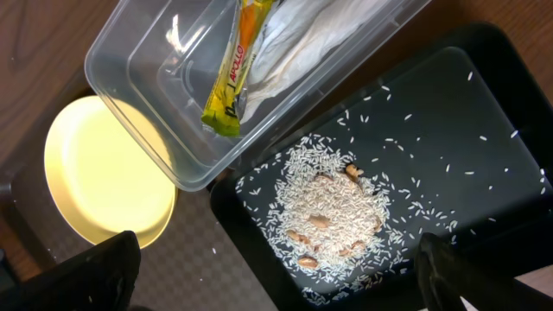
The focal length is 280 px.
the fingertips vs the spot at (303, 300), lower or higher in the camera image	Higher
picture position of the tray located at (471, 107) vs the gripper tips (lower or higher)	Higher
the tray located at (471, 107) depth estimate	9 inches
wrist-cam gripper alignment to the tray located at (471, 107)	Right by 6 inches and up by 0 inches
